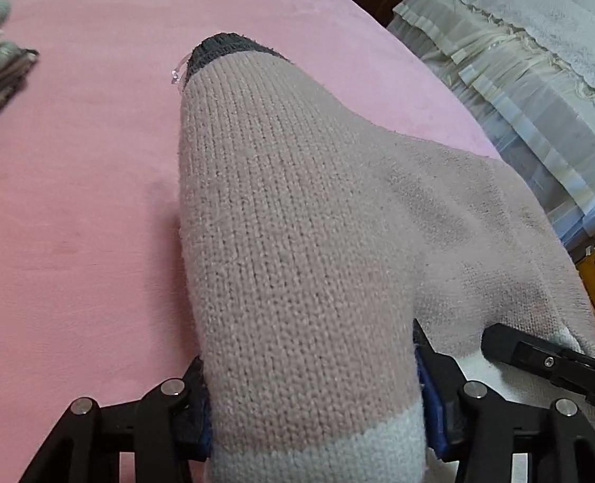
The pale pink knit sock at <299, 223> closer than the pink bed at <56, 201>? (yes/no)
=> Yes.
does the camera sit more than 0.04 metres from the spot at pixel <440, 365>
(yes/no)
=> Yes.
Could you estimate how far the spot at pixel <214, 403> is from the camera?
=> About 0.080 metres.
